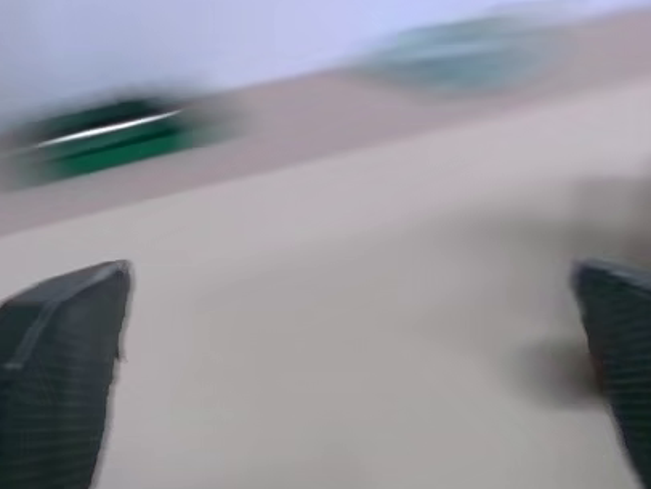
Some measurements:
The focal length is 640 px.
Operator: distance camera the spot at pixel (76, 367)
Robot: 7.8 cm.
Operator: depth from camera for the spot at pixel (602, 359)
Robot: 9.8 cm.
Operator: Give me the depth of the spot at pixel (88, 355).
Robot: 8.2 cm.
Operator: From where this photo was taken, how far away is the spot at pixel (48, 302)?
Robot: 7.4 cm.
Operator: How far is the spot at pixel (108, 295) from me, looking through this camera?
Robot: 9.0 cm.
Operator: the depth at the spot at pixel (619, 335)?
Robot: 9.1 cm.
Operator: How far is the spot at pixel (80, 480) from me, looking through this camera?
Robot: 7.8 cm.
